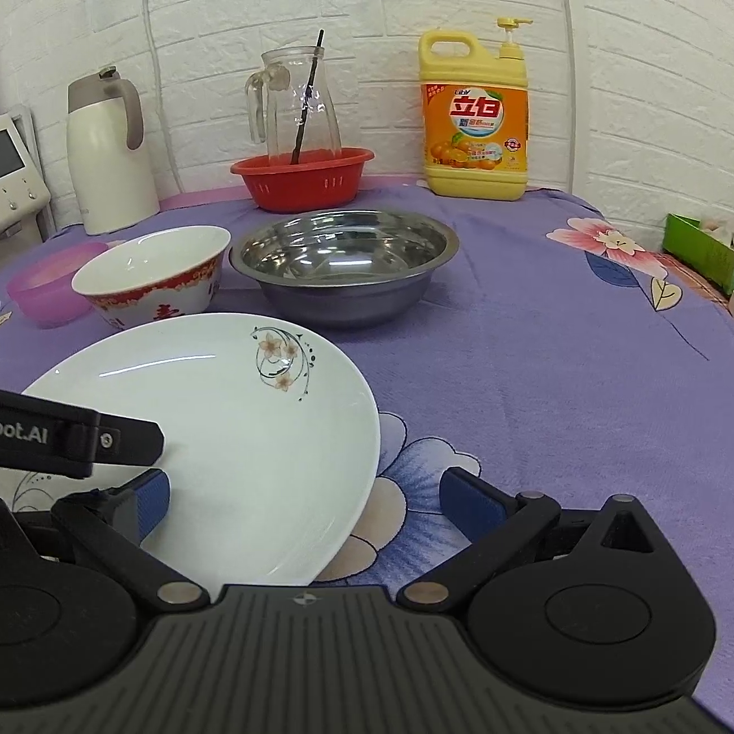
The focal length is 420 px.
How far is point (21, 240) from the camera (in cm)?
66.2
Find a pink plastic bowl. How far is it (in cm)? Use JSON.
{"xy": [41, 291], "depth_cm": 28.0}
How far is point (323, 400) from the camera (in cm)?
17.2
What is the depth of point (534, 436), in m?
0.165
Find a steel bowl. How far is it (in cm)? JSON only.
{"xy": [330, 269], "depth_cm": 29.2}
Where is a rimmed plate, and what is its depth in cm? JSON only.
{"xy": [267, 416], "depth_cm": 18.7}
